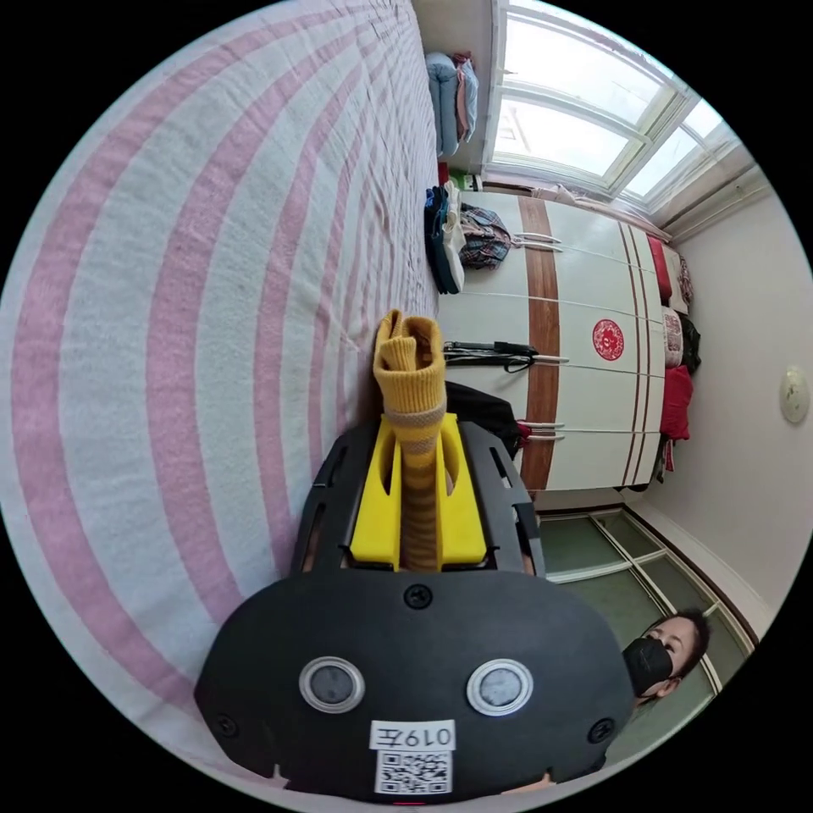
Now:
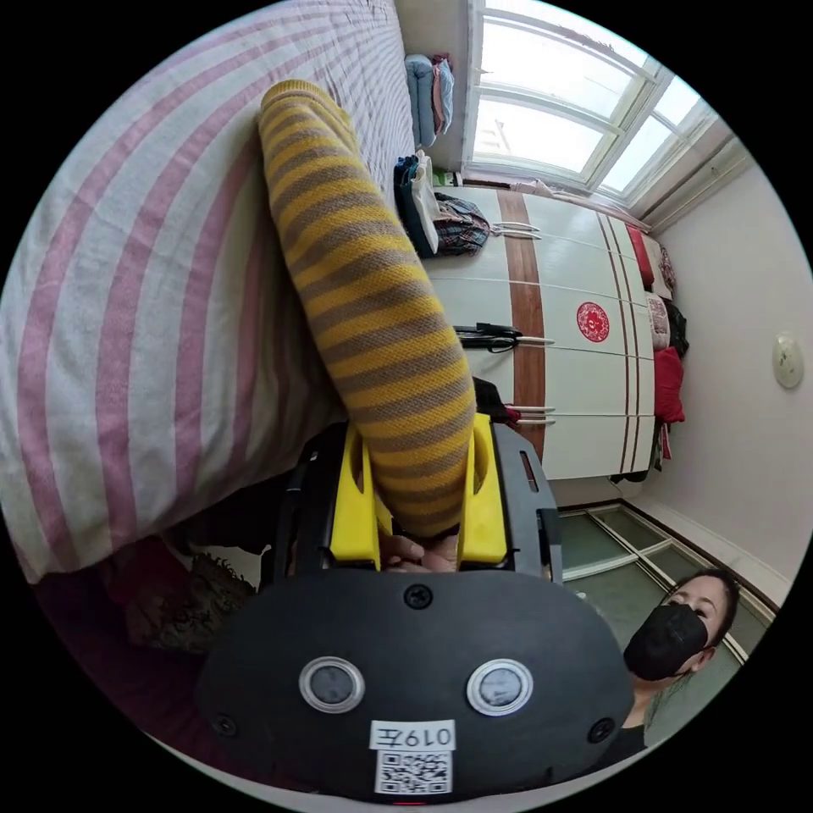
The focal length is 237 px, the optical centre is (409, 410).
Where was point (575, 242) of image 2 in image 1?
[595, 255]
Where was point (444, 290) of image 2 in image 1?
[463, 305]
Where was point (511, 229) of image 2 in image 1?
[532, 241]
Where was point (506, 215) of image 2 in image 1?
[527, 225]
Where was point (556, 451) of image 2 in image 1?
[562, 465]
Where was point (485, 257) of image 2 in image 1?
[505, 270]
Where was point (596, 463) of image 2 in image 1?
[599, 476]
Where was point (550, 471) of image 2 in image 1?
[555, 482]
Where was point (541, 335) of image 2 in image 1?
[557, 353]
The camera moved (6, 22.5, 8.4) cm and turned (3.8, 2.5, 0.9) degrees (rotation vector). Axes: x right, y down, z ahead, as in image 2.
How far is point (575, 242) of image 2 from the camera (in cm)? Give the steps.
Same point in image 1: (595, 255)
Lens distortion: too large to triangulate
Estimated depth ~ 153.2 cm
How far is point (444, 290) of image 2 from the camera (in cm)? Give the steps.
Same point in image 1: (463, 305)
Lens distortion: too large to triangulate
Estimated depth ~ 168.5 cm
